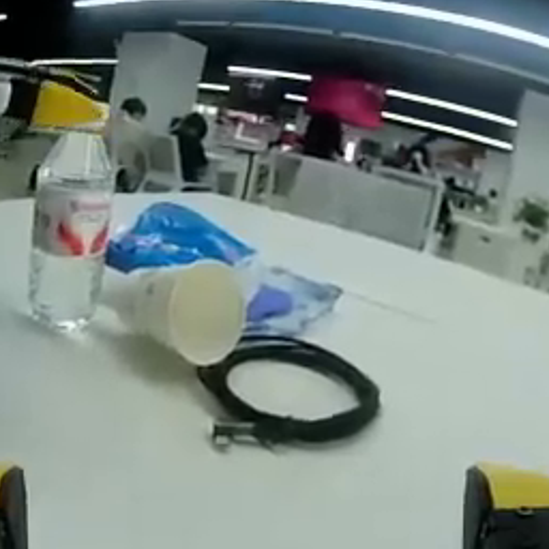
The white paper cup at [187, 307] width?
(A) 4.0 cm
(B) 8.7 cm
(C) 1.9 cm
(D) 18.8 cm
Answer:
(B)
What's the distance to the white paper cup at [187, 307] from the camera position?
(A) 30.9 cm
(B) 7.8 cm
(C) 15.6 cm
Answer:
(A)
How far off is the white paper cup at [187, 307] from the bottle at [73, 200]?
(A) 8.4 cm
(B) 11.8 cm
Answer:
(B)
